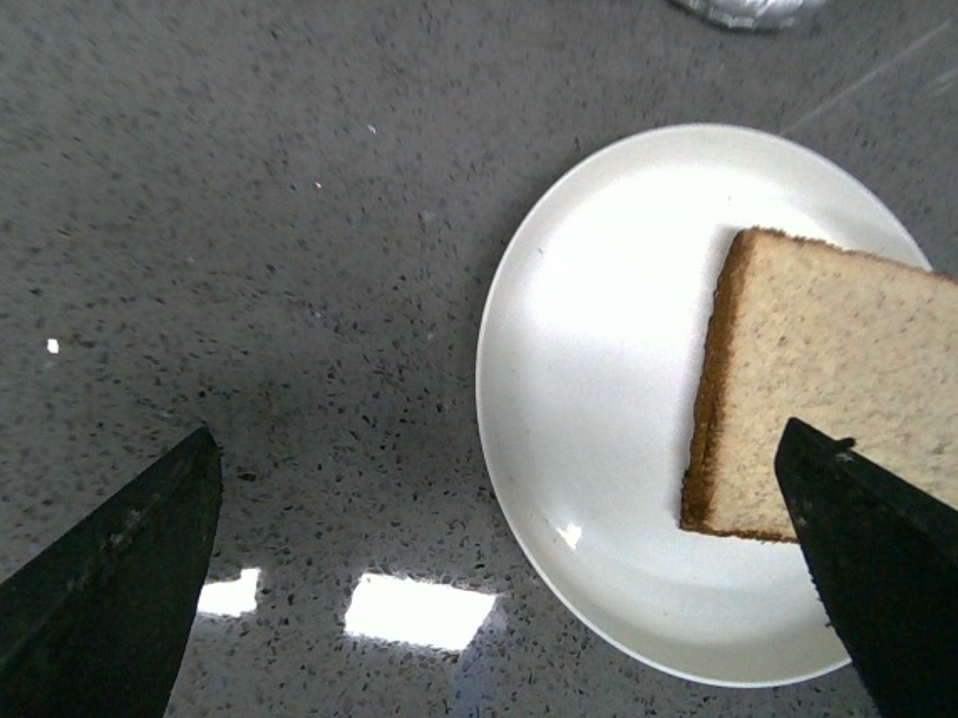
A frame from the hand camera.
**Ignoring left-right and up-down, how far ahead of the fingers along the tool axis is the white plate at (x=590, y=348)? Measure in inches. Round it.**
The approach depth from the fingertips to the white plate at (x=590, y=348) is about 5 in.

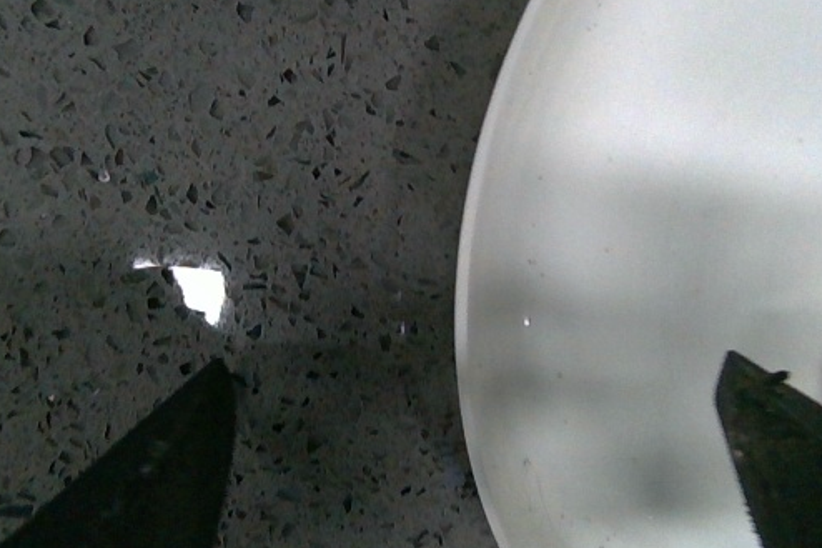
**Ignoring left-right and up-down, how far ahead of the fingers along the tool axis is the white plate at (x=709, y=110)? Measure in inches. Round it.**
The approach depth from the fingertips to the white plate at (x=709, y=110) is about 1 in.

